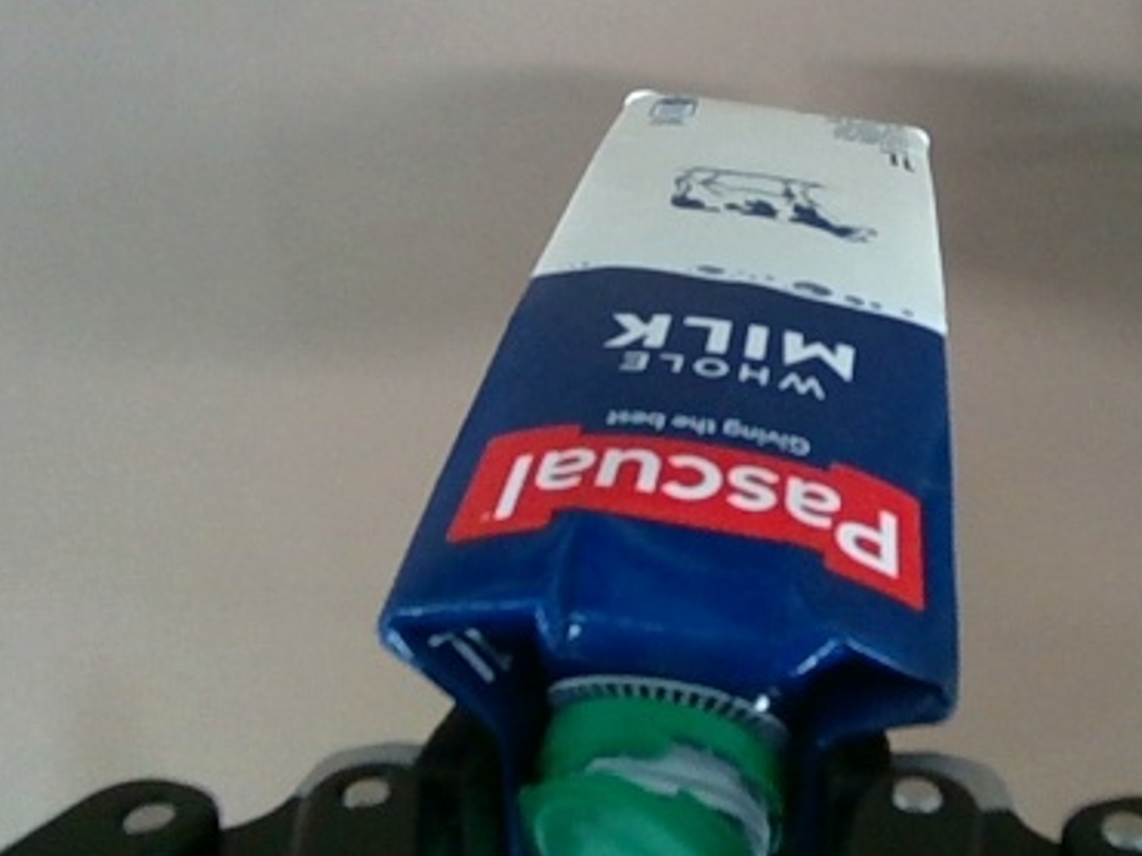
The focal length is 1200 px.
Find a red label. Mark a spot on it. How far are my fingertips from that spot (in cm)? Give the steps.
Where the fingertips would meet: pixel (676, 741), depth ≈ 16.4 cm
Red label: pixel (848, 515), depth ≈ 14.5 cm
Ahead = object depth - fingertip depth = 14.5 - 16.4 = -1.9 cm
Right of the fingertips ≈ 2.2 cm
Down from the fingertips ≈ -3.5 cm
Distance = √(ahead² + right² + down²) = √((-1.9)² + 2.2² + (-3.5)²) = 4.5 cm
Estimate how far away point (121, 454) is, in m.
0.505
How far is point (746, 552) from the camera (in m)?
0.137
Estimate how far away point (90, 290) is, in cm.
47.4
